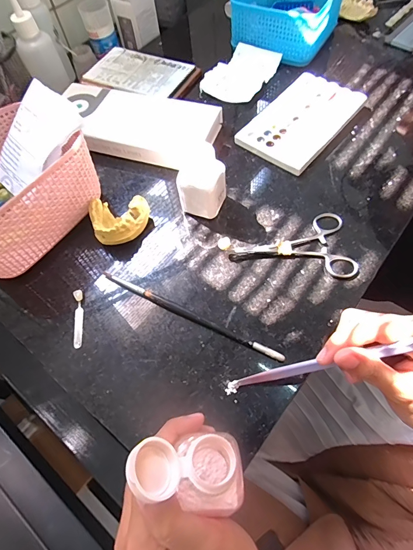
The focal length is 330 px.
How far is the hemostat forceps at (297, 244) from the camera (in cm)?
33.7
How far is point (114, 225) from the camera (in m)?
0.334
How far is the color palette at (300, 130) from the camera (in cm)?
40.5
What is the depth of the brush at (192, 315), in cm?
30.4
